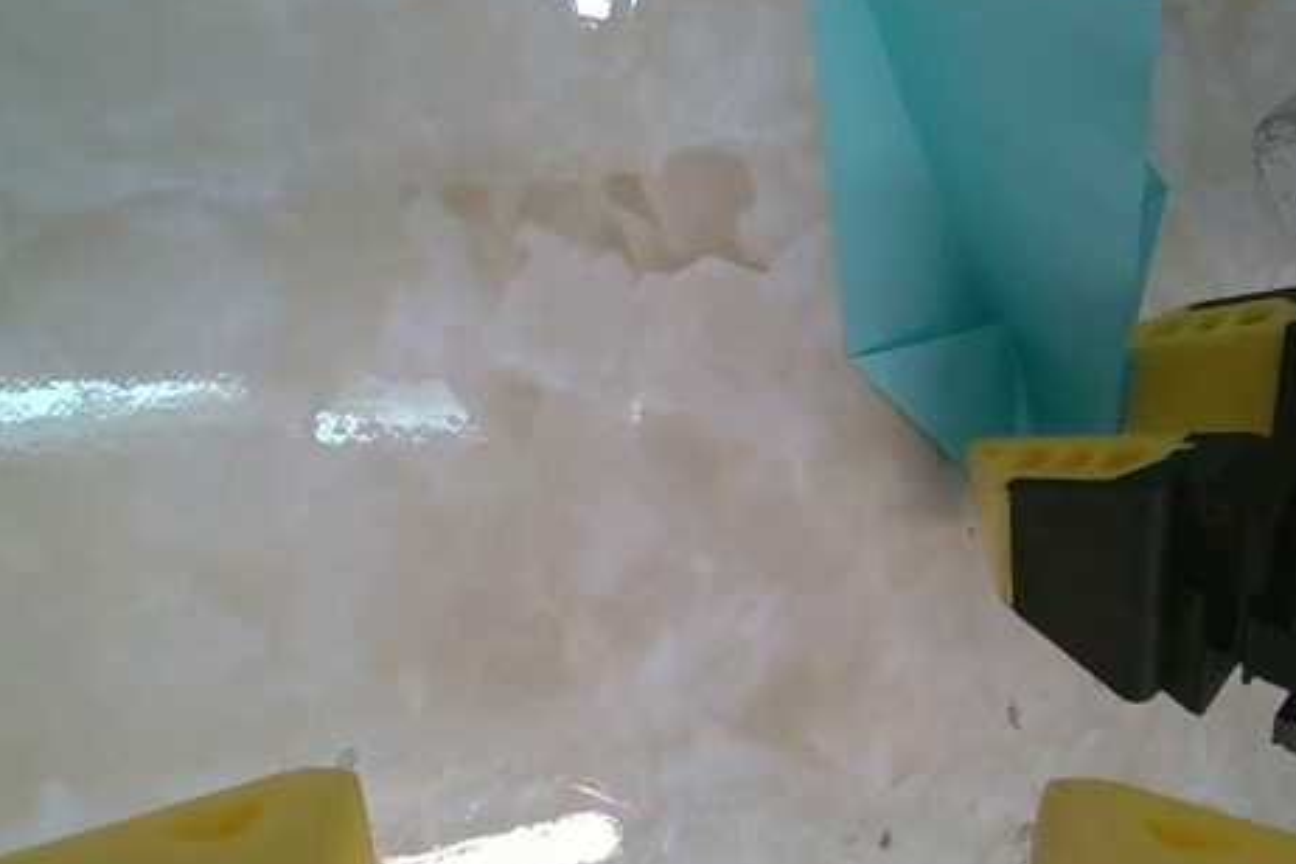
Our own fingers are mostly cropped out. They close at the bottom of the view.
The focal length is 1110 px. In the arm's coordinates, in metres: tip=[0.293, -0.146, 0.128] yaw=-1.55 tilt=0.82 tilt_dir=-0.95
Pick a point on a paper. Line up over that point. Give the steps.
Paper: pixel (980, 164)
Where the gripper would land: (231, 613)
Error right in the picture ≈ 0.176 m
Error up in the picture ≈ 0.095 m
Picture right, in the arm's axes = (cos(yaw), sin(yaw)) = (cos(-1.55), sin(-1.55)) = (0.021, -1.000)
Picture up, in the arm's axes = (-sin(yaw), cos(yaw)) = (1.000, 0.021)
Move = error right × picture right + error up × picture up = 0.176 × (0.021, -1.000) + 0.095 × (1.000, 0.021) = (0.099, -0.174) m
New position = tip + move = (0.293, -0.146) + (0.099, -0.174) = (0.392, -0.320) m
Length of the move = √(0.099² + (-0.174)²) = 0.200 m
Lined up before the move (within 0.02 m)? 0.200 ≥ 0.02, so no
